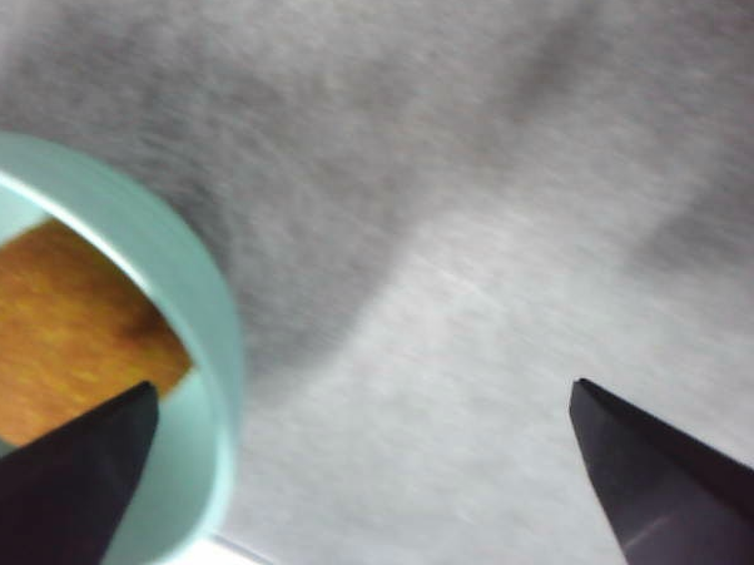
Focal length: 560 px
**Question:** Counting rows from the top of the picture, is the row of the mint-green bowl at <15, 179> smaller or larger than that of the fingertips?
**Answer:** smaller

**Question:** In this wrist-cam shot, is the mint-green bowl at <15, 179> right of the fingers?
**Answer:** no

